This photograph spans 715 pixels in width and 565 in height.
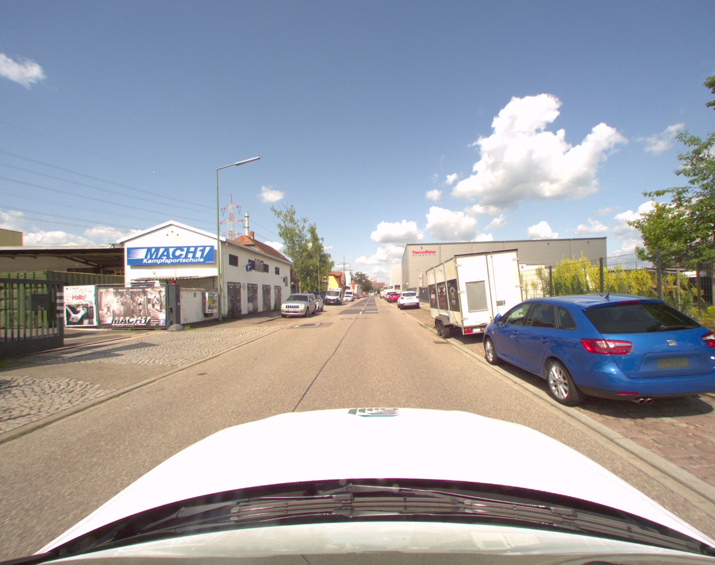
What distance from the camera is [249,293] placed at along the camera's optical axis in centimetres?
2158

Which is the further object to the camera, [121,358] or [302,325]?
[302,325]

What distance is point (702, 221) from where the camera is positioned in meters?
8.28

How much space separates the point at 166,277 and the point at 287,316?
8445 millimetres

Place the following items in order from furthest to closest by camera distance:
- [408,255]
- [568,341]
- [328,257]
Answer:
[408,255] > [328,257] > [568,341]

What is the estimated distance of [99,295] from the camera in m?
14.2

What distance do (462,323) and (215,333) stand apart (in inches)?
392

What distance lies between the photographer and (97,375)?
21.3ft

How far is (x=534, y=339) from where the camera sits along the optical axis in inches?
182

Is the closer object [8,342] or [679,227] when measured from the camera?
[8,342]

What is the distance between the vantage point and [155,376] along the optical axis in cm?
670

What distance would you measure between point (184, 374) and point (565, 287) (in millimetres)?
15920

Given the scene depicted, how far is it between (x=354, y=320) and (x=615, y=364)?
14881 millimetres

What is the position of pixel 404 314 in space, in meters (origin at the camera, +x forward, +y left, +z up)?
(23.58, -3.66, -2.44)

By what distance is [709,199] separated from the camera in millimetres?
8350

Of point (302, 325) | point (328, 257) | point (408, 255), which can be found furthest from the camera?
point (408, 255)

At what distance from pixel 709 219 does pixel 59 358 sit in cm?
1782

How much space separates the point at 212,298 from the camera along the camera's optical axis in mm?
16540

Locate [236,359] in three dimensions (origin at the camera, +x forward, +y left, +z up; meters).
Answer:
(8.21, 3.19, -2.03)

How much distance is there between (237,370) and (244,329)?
8120 mm

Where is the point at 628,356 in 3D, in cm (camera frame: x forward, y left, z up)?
(337, -310, -83)

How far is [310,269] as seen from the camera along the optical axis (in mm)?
41009

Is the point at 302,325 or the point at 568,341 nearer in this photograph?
the point at 568,341
